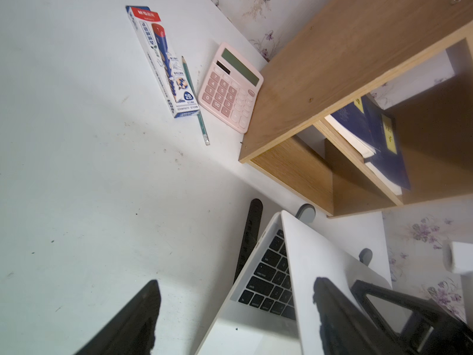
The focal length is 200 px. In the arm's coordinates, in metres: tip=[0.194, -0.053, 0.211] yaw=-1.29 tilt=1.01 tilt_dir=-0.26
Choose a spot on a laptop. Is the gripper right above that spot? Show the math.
Laptop: pixel (270, 277)
Spot straight below the gripper: (135, 266)
Error right in the image ≈ 0.147 m
Error up in the image ≈ -0.015 m
Image right, in the arm's axes = (cos(yaw), sin(yaw)) = (cos(-1.29), sin(-1.29)) = (0.277, -0.961)
Image up, in the arm's axes = (-sin(yaw), cos(yaw)) = (0.961, 0.277)
Move = error right × image right + error up × image up = 0.147 × (0.277, -0.961) + (-0.015) × (0.961, 0.277) = (0.026, -0.145) m
New position = tip + move = (0.194, -0.053) + (0.026, -0.145) = (0.220, -0.198) m
Length of the move = √(0.026² + (-0.145)²) = 0.147 m
Lined up (within 0.02 m)? 0.147 ≥ 0.02, so no
